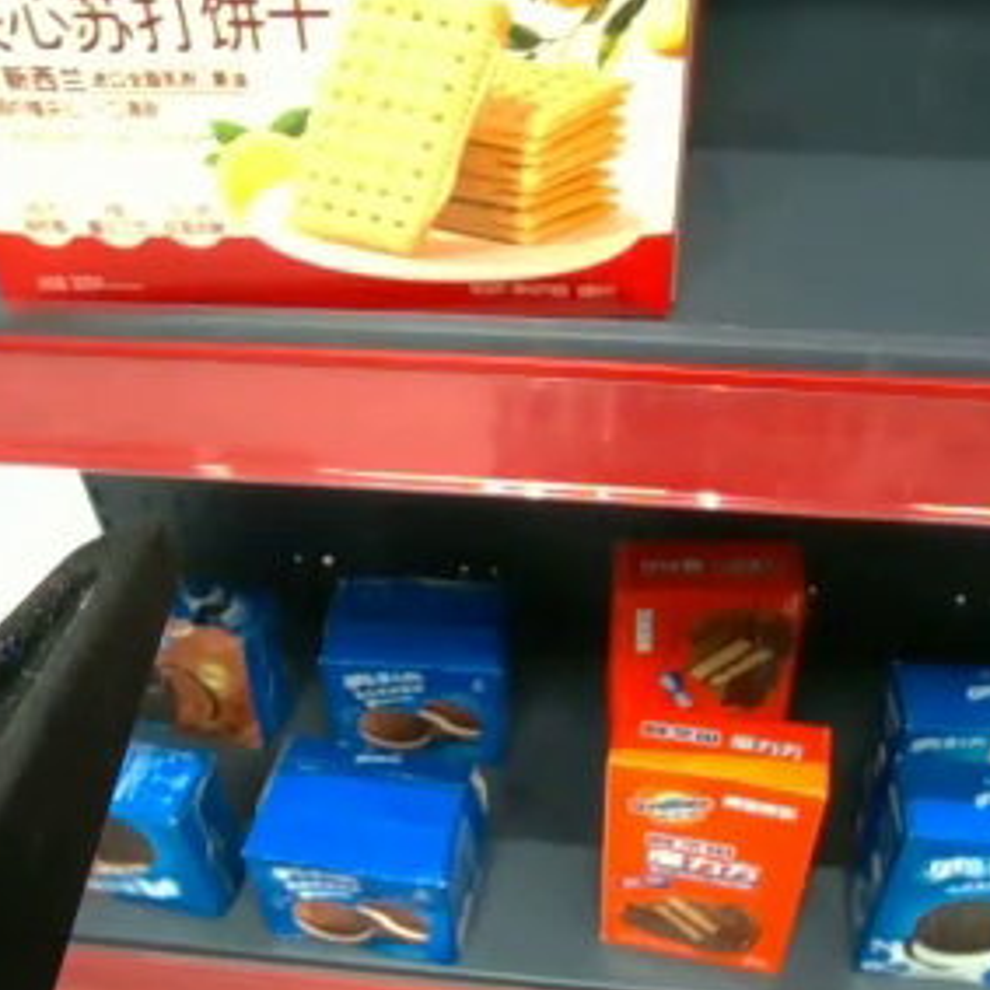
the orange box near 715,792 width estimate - 11.5 centimeters
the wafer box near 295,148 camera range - 31.1 centimeters
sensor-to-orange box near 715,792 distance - 61.9 centimeters
